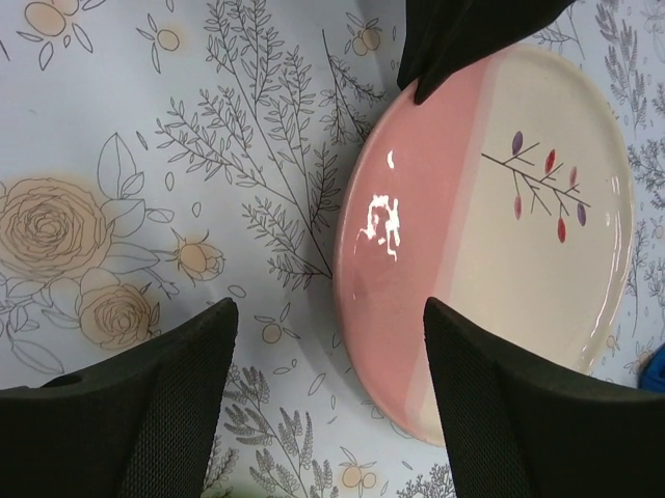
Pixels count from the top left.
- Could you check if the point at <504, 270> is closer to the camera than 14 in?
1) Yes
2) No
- 1) Yes
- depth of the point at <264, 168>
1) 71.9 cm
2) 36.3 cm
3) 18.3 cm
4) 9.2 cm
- 3) 18.3 cm
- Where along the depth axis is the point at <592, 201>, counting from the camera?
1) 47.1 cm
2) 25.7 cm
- 2) 25.7 cm
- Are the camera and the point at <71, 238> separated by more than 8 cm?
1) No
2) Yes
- 2) Yes
